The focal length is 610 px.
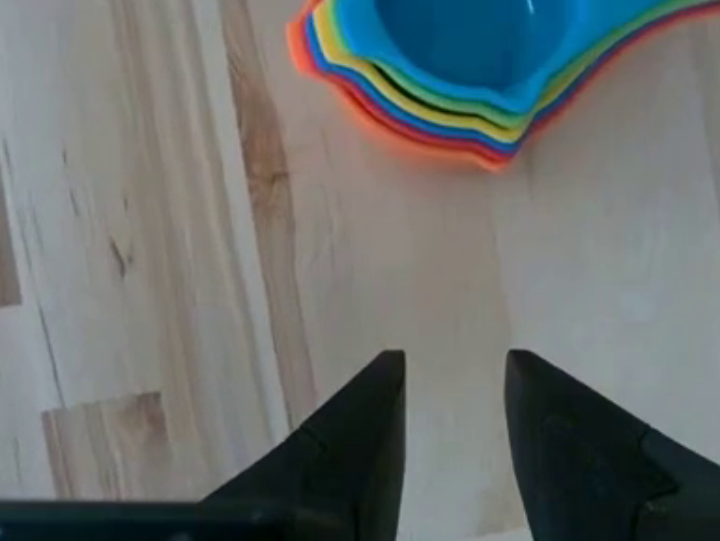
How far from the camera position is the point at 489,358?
8.84 inches

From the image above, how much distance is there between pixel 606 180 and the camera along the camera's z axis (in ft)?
0.736

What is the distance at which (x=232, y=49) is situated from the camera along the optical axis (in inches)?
9.05

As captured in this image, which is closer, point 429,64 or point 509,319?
point 429,64

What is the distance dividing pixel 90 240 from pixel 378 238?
10.6 cm

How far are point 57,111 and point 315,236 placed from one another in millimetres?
105

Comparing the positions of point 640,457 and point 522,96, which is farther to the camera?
point 522,96

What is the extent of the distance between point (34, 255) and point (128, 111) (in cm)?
6.3

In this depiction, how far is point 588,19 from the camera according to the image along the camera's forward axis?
0.157 m

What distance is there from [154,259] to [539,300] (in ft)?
0.472

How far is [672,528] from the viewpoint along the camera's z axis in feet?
0.168

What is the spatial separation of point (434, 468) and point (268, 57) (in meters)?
0.166

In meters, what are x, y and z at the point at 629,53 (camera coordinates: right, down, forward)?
(0.104, -0.084, 0.225)

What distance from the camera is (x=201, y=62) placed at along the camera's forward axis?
0.230 metres

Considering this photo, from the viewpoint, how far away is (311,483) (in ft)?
0.201

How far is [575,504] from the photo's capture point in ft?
0.239

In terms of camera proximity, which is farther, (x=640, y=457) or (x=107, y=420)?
(x=107, y=420)

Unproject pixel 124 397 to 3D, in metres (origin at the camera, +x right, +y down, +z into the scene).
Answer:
(-0.086, 0.047, 0.229)

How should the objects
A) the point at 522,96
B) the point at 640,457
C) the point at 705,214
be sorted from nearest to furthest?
the point at 640,457 → the point at 522,96 → the point at 705,214

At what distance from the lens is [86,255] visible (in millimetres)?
230

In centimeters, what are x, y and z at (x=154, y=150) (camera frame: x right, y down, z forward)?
(-7.5, -4.4, 23.0)

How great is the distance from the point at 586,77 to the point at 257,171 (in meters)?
0.120

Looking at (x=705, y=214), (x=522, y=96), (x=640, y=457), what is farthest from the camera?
(x=705, y=214)
